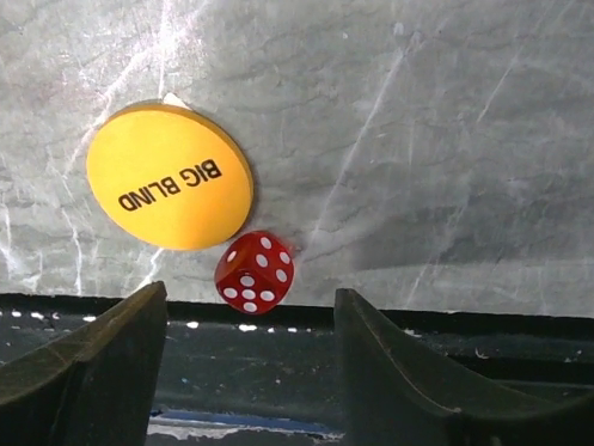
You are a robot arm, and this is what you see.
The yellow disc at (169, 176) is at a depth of 14.3 cm.
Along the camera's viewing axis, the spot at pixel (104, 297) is 18.6 cm out.
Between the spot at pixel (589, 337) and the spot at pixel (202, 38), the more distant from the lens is the spot at pixel (589, 337).
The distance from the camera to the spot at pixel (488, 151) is 13.2 cm.
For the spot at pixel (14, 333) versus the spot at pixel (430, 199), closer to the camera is the spot at pixel (430, 199).
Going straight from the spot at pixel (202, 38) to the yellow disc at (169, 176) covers 4.0 cm.
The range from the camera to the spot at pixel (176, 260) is 16.9 cm.
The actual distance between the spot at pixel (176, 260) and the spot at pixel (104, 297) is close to 3.9 cm.
